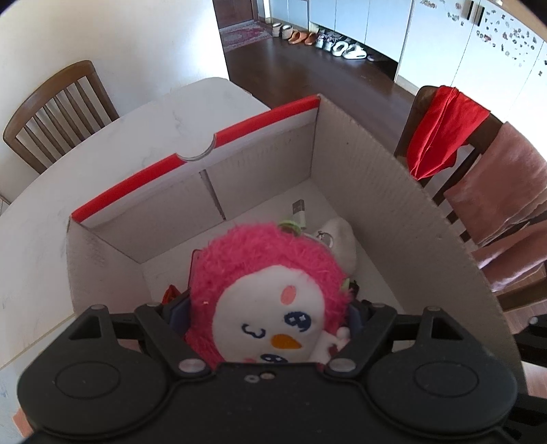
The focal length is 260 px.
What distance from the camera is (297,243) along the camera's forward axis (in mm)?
131

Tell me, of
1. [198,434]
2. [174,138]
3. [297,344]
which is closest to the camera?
[198,434]

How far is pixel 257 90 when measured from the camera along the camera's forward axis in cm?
149.0

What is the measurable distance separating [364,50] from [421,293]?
2177mm

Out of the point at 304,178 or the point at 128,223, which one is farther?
the point at 304,178

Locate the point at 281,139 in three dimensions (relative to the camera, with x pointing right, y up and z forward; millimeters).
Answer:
(10, 73, 190)

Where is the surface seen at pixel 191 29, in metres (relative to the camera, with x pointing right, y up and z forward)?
(-0.323, 0.851, 0.776)

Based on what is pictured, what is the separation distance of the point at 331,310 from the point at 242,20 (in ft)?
10.182

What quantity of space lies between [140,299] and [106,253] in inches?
2.02

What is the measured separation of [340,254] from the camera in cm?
19.8

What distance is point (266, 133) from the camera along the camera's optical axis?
0.176 meters

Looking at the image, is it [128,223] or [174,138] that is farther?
[174,138]

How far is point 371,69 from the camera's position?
1575mm

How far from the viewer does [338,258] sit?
0.649 feet

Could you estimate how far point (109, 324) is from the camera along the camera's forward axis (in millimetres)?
74

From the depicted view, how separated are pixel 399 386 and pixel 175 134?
1.165 feet

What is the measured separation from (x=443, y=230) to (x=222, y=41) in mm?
2650

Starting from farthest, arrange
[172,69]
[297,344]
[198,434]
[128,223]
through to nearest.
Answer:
1. [172,69]
2. [128,223]
3. [297,344]
4. [198,434]

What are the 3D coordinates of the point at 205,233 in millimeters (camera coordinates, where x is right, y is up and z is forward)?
(-62, 0, 244)

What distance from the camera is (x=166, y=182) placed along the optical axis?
0.539 ft

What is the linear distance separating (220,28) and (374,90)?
72.82 inches

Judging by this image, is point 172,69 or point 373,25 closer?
point 172,69

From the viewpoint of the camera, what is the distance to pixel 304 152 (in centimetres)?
21.9
